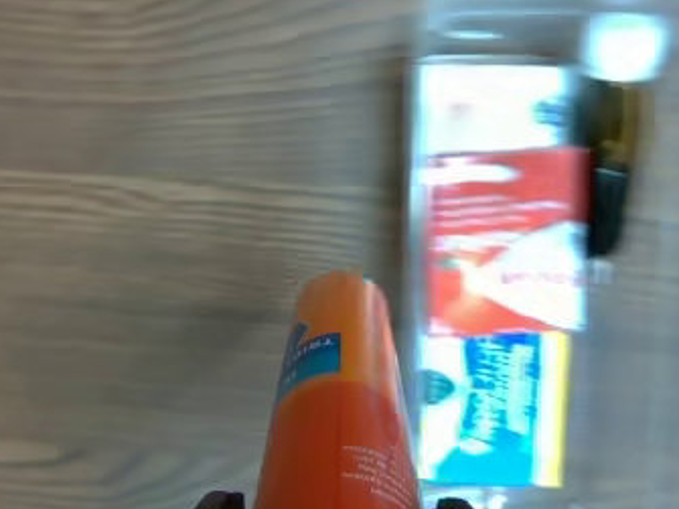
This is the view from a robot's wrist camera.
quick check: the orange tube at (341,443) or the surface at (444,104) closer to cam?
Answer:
The orange tube at (341,443), I think.
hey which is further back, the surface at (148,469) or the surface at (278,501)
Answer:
The farther one is the surface at (148,469).
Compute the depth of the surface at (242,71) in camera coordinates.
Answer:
About 0.368 m from the camera.
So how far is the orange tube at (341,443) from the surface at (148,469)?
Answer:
It's about 0.330 m.
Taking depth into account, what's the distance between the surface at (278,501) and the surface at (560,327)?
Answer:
Estimated: 0.254 m.
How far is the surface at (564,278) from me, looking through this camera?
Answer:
I'd say 0.306 m.
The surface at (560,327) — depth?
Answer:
0.312 m, roughly.
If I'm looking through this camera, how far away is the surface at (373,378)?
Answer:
Roughly 0.116 m.
